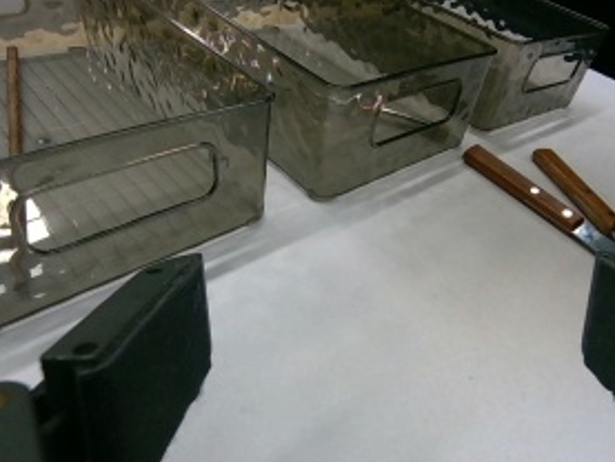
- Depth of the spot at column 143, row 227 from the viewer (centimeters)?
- 22.8 cm
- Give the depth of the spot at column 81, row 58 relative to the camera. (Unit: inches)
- 16.0 in
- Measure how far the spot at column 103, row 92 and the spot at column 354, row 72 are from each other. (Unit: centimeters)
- 21.2 cm
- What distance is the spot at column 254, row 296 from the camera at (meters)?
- 0.238 m
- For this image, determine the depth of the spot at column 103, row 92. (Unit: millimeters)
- 370 mm
